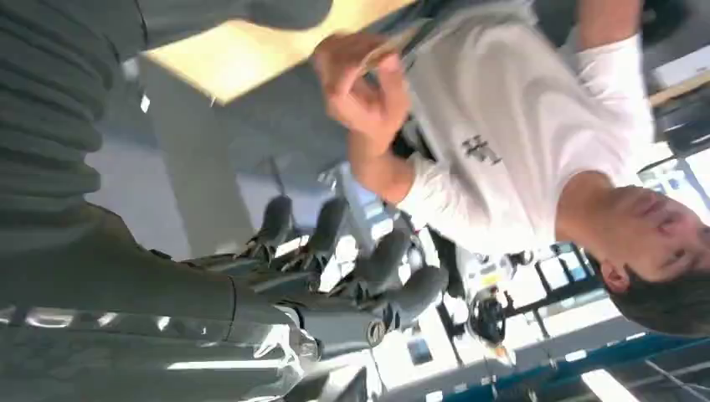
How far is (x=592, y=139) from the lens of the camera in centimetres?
55.7

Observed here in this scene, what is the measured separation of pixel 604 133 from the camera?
22.04 inches

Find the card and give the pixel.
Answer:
[394, 46]
